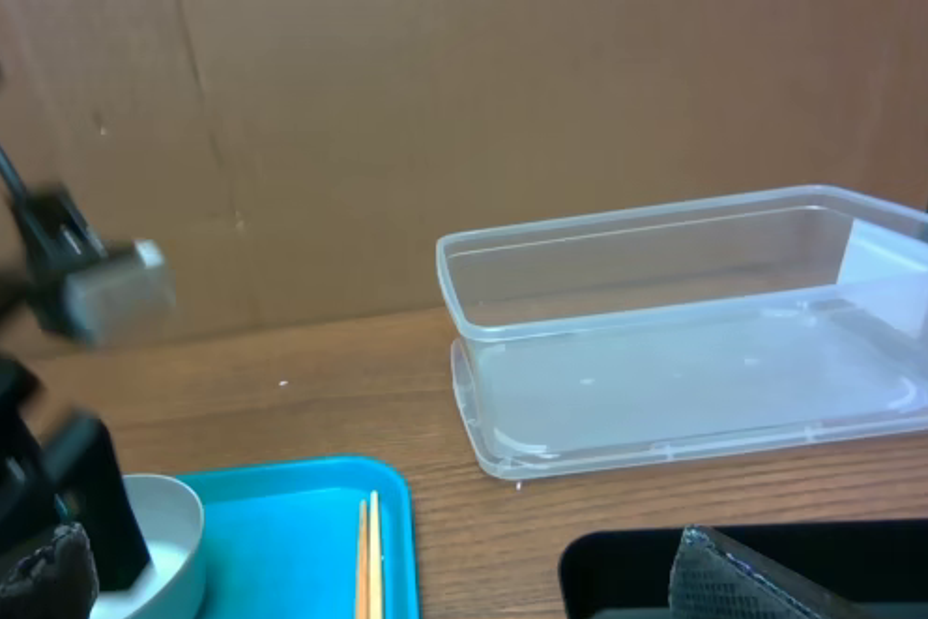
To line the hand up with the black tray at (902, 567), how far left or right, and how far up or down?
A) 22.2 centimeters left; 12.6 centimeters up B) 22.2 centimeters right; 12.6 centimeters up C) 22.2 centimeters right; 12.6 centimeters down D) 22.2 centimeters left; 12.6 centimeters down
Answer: C
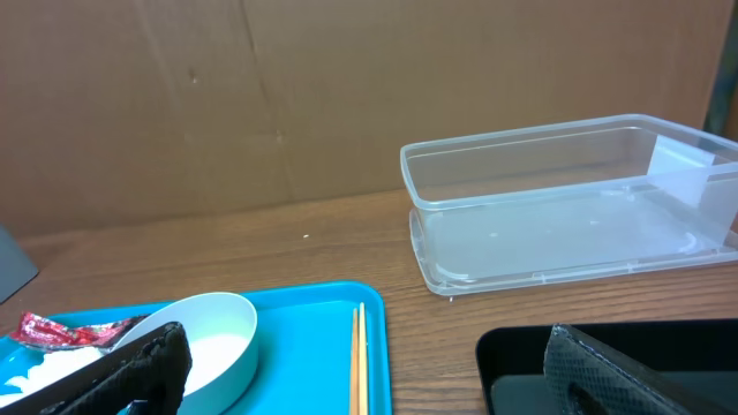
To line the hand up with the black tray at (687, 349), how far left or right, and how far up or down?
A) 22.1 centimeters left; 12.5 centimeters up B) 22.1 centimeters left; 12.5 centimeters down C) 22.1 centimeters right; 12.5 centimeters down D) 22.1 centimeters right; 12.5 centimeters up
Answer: C
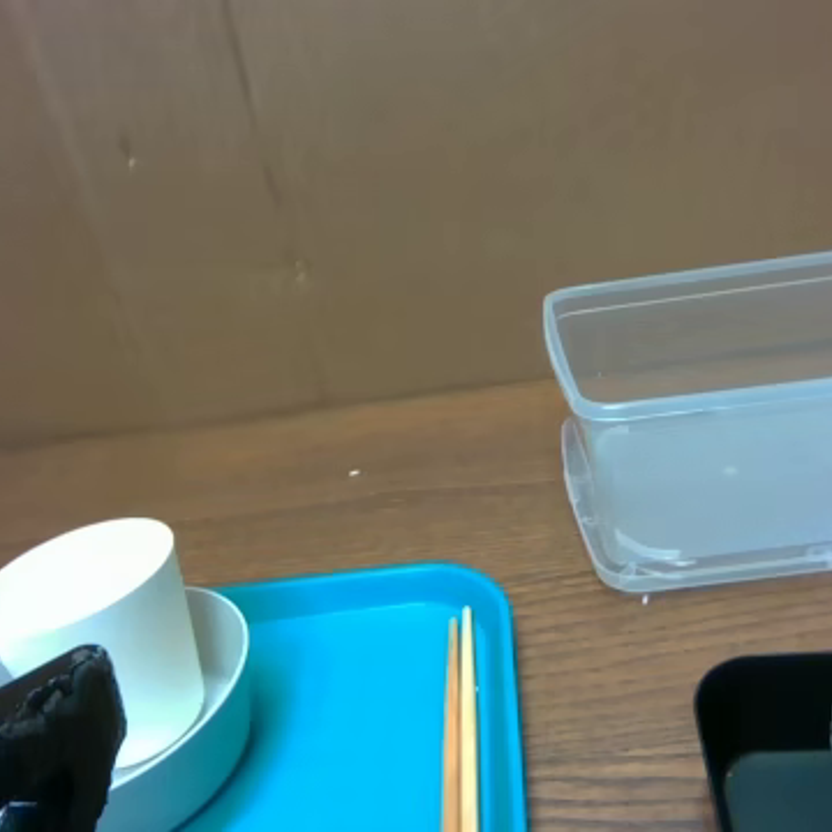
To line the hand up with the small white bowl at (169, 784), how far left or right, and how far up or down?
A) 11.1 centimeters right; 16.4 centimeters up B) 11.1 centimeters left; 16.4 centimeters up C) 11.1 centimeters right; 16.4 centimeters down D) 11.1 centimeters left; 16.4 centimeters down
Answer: D
